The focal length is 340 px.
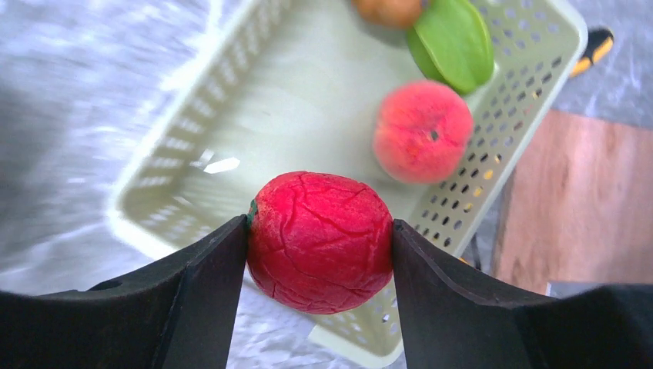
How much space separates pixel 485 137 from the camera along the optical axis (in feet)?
0.905

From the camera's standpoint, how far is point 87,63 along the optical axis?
0.250 metres

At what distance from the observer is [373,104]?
297mm

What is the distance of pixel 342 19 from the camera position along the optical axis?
0.285 meters

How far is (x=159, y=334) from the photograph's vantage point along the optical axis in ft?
0.234

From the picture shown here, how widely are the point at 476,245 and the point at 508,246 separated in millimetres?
30

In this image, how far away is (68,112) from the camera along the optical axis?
0.250 meters

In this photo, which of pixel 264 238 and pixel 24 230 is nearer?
pixel 264 238

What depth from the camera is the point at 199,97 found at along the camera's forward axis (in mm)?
208

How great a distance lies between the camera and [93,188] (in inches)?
10.12

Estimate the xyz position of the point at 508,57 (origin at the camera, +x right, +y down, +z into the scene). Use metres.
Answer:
(0.159, -0.114, 0.299)

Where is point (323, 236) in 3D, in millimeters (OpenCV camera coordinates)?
(-4, 20, 126)

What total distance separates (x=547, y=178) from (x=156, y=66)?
0.368m

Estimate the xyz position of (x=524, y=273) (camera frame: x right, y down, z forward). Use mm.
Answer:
(191, 90, 331)

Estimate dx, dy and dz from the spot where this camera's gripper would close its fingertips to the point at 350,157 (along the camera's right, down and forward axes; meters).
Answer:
(0.022, -0.041, 0.147)

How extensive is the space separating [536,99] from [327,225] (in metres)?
0.212

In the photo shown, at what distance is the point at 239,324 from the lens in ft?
0.947

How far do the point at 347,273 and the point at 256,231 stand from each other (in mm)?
40

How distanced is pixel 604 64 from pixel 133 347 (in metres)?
0.459

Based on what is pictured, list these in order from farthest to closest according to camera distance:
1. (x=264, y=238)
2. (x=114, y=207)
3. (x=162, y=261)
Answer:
(x=114, y=207) > (x=264, y=238) > (x=162, y=261)

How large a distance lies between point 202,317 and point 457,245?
19.0 cm

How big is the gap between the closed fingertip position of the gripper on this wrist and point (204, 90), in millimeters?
122

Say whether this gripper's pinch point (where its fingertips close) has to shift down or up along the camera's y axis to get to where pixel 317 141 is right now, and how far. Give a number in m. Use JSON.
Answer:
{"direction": "up", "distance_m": 0.055}

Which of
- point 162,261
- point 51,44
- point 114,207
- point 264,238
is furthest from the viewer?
point 51,44

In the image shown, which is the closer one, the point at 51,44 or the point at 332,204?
the point at 332,204

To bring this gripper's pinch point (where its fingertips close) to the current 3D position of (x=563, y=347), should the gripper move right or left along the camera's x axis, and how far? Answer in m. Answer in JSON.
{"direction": "right", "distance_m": 0.035}
